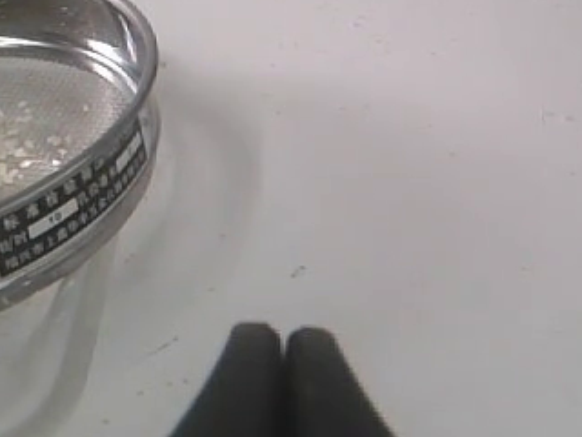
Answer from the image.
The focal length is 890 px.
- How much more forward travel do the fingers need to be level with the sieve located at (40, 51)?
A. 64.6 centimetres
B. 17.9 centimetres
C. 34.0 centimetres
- C
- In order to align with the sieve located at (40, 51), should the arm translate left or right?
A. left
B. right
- A
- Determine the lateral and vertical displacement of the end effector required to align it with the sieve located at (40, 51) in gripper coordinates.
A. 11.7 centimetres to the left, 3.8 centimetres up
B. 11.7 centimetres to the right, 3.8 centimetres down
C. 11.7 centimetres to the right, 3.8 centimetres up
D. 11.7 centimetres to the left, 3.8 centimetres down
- D
